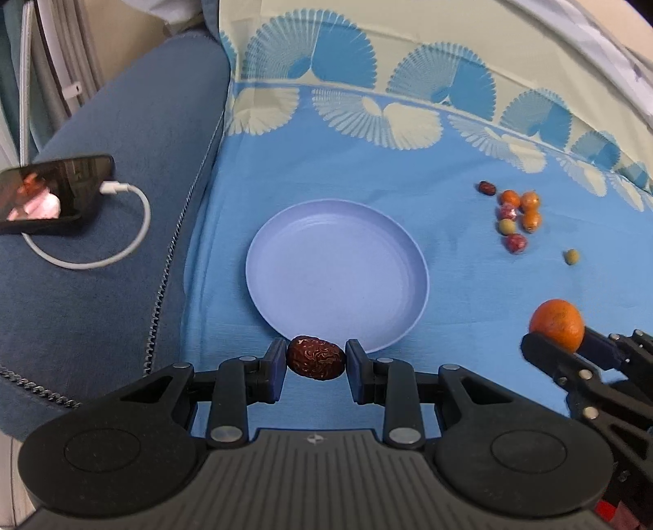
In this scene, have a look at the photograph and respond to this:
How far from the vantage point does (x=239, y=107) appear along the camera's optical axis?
50.8 centimetres

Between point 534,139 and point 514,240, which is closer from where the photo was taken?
point 514,240

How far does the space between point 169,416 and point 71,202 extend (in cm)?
19.2

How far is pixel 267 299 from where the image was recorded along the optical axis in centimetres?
31.1

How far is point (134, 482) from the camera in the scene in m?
0.038

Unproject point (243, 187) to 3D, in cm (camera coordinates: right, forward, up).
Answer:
(-10.3, 40.2, 11.7)

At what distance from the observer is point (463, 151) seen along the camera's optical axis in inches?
20.34

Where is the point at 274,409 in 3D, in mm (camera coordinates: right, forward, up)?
(-40, 257, -127)

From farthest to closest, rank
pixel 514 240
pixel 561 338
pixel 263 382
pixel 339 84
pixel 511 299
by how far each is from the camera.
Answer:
pixel 339 84
pixel 514 240
pixel 511 299
pixel 561 338
pixel 263 382

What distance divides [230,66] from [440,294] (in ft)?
1.733

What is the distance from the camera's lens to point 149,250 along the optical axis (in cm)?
24.6

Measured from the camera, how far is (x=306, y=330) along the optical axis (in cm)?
30.1

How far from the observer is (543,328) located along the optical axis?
5.40 inches

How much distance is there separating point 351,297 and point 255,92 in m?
0.442

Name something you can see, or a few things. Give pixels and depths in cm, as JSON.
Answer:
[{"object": "wrinkly dark red date", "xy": [315, 358], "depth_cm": 13.5}, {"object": "empty round blue plate", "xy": [285, 228], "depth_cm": 35.9}]

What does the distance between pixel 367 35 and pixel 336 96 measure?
15.0 centimetres

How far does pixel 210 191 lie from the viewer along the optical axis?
0.388 m

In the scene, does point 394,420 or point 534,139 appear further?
point 534,139
